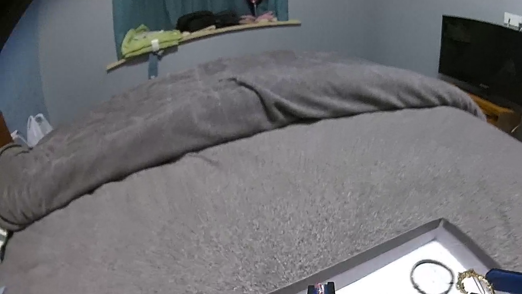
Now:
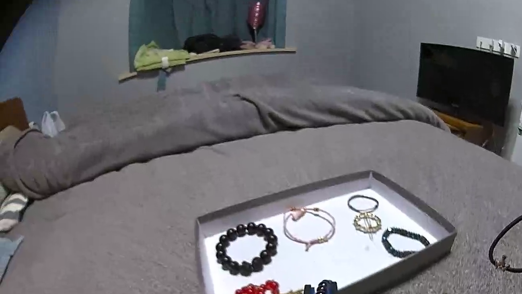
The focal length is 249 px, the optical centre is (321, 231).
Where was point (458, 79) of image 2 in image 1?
[486, 57]
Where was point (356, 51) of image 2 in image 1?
[367, 23]
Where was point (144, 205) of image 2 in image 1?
[116, 263]
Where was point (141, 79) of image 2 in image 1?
[131, 66]
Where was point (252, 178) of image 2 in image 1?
[259, 216]
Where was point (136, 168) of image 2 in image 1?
[111, 189]
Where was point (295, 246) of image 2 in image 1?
out of view
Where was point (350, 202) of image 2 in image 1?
[413, 272]
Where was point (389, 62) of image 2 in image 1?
[404, 35]
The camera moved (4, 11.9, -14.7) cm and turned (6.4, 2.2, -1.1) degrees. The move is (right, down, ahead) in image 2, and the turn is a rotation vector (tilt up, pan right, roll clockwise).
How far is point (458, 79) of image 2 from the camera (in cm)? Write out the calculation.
Match in image 1: (486, 57)
Lens distortion: too large to triangulate
Depth ≈ 119.4 cm
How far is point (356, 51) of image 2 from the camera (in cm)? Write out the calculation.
Match in image 1: (367, 23)
Lens distortion: too large to triangulate
Depth ≈ 210.3 cm
